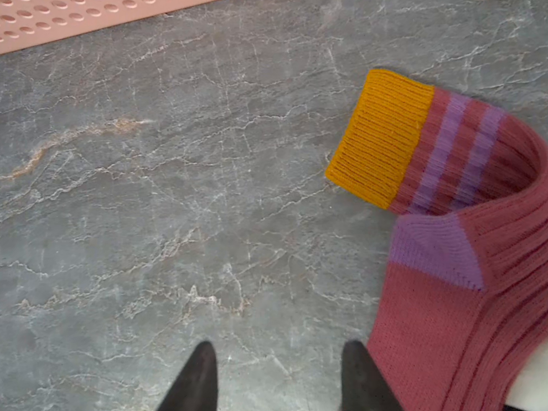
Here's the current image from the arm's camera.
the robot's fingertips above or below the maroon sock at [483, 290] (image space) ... Below.
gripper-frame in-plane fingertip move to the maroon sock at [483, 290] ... 10 cm right, 5 cm down.
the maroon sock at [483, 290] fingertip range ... 13 cm.
